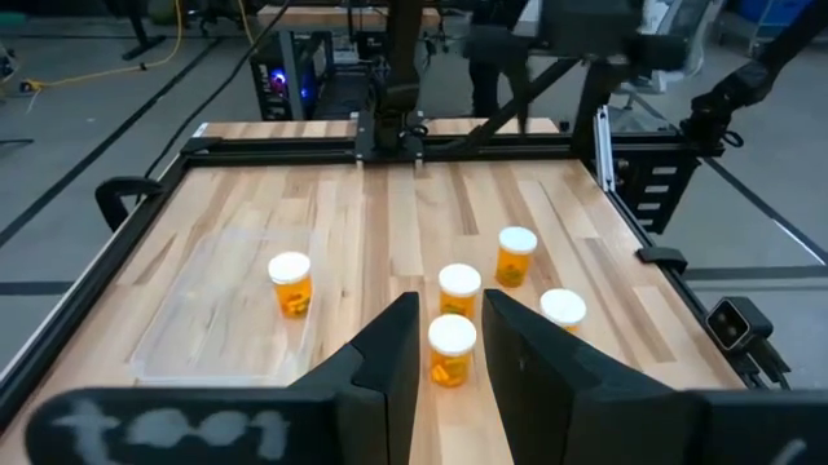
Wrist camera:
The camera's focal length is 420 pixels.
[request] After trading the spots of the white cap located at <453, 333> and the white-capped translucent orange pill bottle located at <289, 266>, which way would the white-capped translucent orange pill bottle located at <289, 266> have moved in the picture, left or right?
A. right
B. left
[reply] A
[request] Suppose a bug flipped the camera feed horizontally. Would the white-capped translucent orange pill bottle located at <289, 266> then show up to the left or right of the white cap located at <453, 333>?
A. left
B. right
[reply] B
